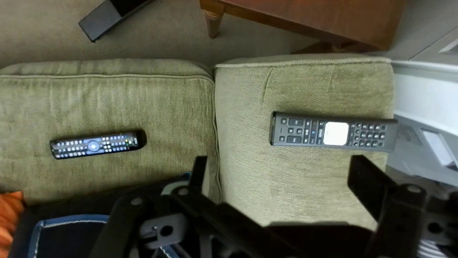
* **the remote at column 368, row 134 width across:** 1.7 in.
* **the remote at column 368, row 134 distance from the seat cushion at column 283, row 182:** 5.9 in.
* **the remote at column 368, row 134 major axis length:** 7.3 in.
* **the remote at column 368, row 134 observed depth:** 15.2 in.
